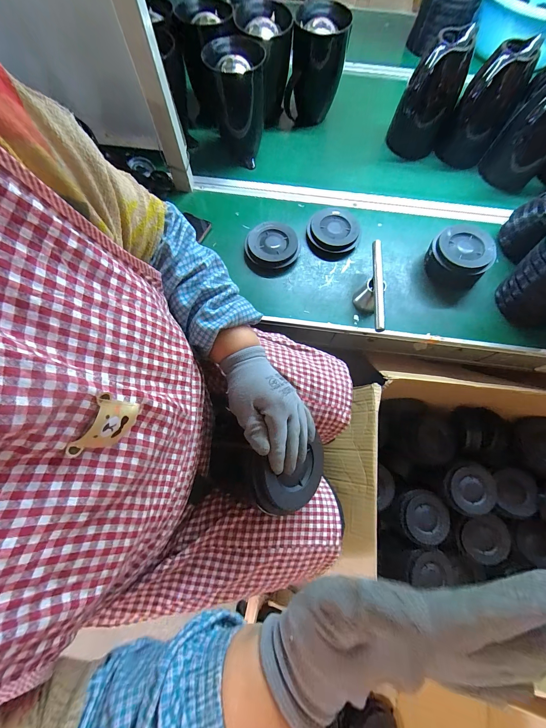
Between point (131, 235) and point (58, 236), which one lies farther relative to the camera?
point (131, 235)

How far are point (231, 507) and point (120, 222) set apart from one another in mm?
354

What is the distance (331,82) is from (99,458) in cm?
100.0

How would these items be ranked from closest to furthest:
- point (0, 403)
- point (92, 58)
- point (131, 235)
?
point (0, 403) → point (131, 235) → point (92, 58)

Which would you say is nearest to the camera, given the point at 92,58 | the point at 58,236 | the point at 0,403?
the point at 0,403

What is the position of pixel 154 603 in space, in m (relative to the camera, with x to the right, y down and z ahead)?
(-0.147, 0.295, 0.334)

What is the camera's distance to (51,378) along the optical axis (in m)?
0.155

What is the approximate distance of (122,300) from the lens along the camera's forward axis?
0.728ft

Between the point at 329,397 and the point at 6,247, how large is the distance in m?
0.377

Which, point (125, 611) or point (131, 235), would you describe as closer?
point (131, 235)

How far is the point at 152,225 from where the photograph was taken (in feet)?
0.972

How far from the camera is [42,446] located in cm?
16.2

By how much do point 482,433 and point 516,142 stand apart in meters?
0.711

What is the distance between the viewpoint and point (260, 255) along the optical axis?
1.919 feet

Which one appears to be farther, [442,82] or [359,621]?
[442,82]

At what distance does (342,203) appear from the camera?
0.665 meters

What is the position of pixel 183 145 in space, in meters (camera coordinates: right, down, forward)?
(-0.192, -0.470, 0.582)

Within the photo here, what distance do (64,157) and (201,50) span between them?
0.607 m

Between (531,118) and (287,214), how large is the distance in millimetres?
562

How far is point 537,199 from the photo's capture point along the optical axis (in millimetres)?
587

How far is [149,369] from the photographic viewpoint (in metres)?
0.239

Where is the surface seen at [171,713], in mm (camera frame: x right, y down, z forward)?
(-62, 215, 167)

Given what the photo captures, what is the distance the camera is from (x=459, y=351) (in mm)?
655
